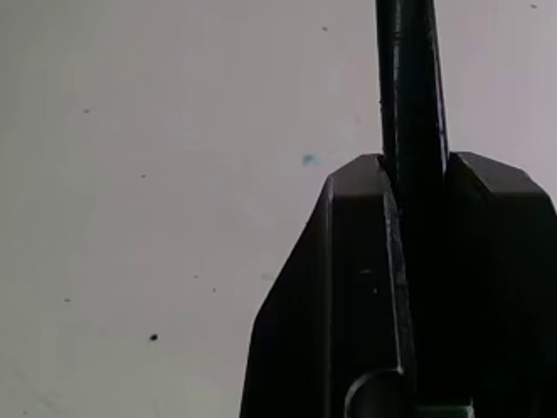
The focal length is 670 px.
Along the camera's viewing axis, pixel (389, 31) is 3.7 in out.
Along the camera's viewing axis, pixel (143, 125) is 7.8 in out.
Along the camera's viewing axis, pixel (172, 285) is 7.3 in out.
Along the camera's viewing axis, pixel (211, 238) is 7.6 in out.
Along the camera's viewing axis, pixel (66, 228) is 7.2 in out.
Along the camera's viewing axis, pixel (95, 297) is 7.1 in out.
